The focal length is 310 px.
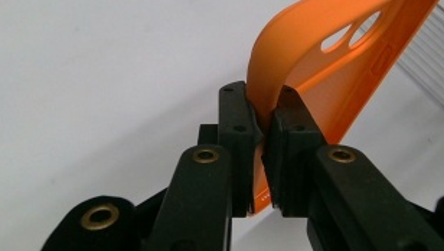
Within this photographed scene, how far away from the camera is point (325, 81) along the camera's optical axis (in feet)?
0.400

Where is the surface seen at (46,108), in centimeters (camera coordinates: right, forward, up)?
(-14.1, 25.6, 1.4)

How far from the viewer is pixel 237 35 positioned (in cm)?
29.9

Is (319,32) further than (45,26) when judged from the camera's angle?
No

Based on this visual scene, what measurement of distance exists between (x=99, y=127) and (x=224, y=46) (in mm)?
132

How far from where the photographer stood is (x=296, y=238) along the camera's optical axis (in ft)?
0.763

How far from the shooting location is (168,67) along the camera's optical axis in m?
0.279

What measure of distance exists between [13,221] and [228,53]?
21.1 centimetres

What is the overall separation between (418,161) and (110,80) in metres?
0.275

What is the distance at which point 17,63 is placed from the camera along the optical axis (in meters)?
0.270

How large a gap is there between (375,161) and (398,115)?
54mm

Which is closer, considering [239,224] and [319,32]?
[319,32]

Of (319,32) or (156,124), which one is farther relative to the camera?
(156,124)

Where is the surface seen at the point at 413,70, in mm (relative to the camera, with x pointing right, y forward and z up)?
(190, 298, 55)

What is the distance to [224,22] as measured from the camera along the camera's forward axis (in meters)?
0.304

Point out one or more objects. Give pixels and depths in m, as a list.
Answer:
- phone case [355,51]: 0.119 m

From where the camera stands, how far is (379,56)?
12.4cm

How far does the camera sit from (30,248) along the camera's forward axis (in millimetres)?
217
